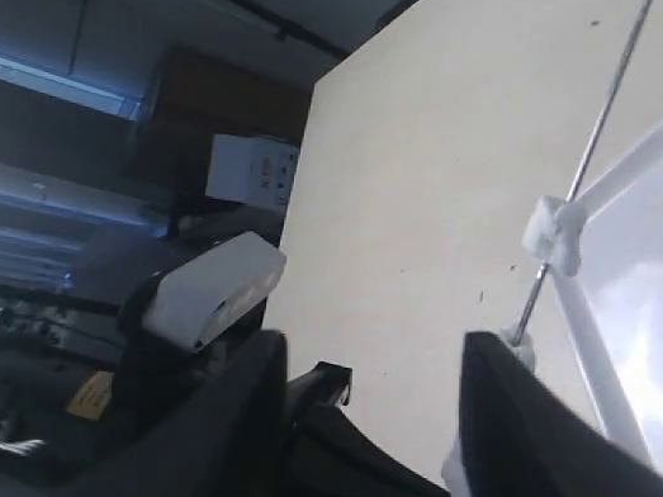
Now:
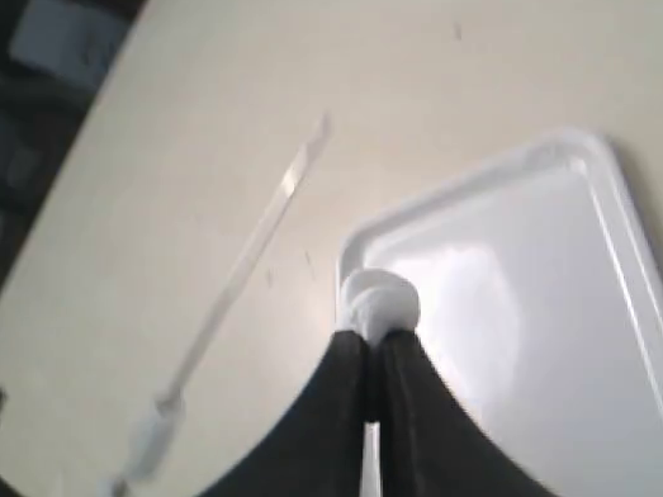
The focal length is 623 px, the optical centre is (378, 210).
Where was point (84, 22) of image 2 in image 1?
[260, 151]
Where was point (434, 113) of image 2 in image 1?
[596, 101]
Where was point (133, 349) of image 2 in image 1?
[360, 388]
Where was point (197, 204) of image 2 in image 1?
[391, 252]
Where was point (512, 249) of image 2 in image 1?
out of view
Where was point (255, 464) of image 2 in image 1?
on the gripper
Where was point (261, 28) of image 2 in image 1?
[418, 93]
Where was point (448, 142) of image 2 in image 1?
[616, 120]
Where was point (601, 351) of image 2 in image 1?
out of view
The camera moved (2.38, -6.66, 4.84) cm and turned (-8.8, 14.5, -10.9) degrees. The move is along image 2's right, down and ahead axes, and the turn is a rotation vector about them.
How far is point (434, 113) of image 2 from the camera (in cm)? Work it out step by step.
In image 1: (596, 101)
Lens distortion: small
Without the rotation = (596, 101) rotated by (8.8, -14.5, 10.9) degrees = (460, 37)
Parallax in y = 37 − 113 = -76 px
Pixels from centre = 37 − 210 = -173 px
Depth = (focal length × move down − pixels from centre × move ahead) ÷ parallax = (623 × (-6.66) − (-173) × 4.84) ÷ (-76) = (-4149.18 − (-837.32)) ÷ (-76) = -3311.86 ÷ (-76) = 43.6 cm
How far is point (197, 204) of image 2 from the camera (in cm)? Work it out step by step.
In image 1: (391, 252)
Lens distortion: small
Without the rotation = (391, 252) rotated by (8.8, -14.5, 10.9) degrees = (232, 142)
Parallax in y = 142 − 204 = -62 px
Pixels from centre = 142 − 210 = -68 px
Depth = (focal length × move down − pixels from centre × move ahead) ÷ parallax = (623 × (-6.66) − (-68) × 4.84) ÷ (-62) = (-4149.18 − (-329.12)) ÷ (-62) = -3820.06 ÷ (-62) = 61.6 cm
